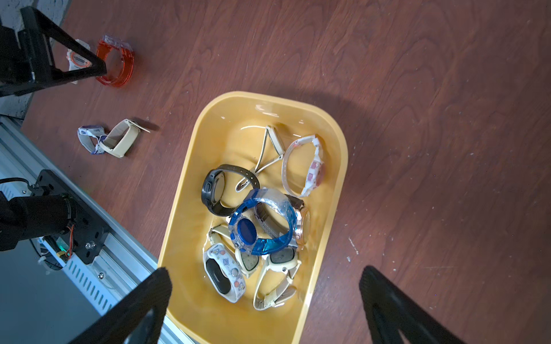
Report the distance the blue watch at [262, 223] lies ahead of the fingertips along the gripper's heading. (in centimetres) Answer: 11.4 cm.
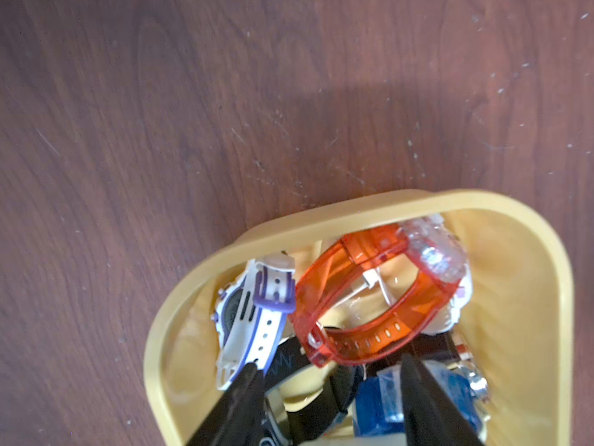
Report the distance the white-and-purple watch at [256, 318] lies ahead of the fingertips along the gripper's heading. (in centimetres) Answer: 2.6 cm.
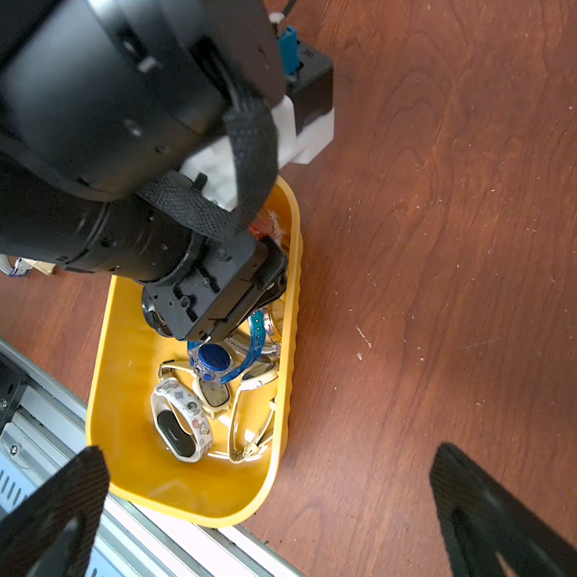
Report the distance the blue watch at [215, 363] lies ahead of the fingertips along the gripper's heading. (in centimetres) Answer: 14.9 cm.
